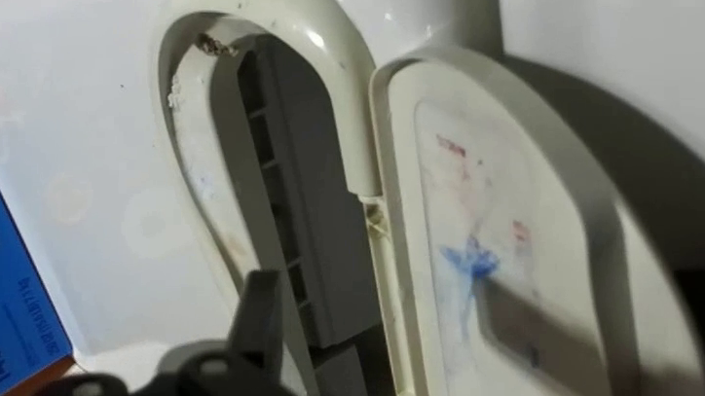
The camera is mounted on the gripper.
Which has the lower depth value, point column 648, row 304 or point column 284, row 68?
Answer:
point column 648, row 304
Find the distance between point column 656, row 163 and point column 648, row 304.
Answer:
It comes to 33 mm.
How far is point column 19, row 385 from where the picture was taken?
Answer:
I'd estimate 690 mm.
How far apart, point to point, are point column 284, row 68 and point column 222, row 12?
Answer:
It comes to 60 mm.
